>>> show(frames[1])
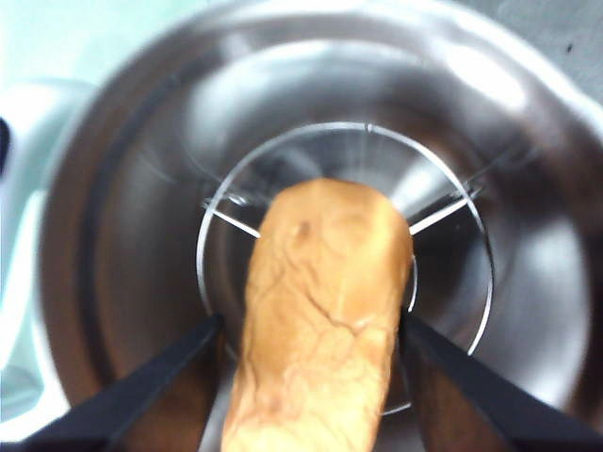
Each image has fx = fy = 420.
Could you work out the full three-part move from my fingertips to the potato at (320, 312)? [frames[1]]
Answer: 0.2 cm right, then 1.3 cm up, then 1.3 cm back
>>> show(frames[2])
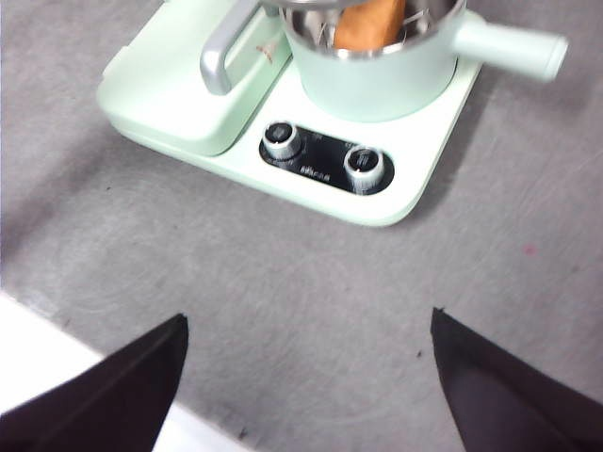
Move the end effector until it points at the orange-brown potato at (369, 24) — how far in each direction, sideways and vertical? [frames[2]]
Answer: 5.0 cm right, then 9.9 cm up
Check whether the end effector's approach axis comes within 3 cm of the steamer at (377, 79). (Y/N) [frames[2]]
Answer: N
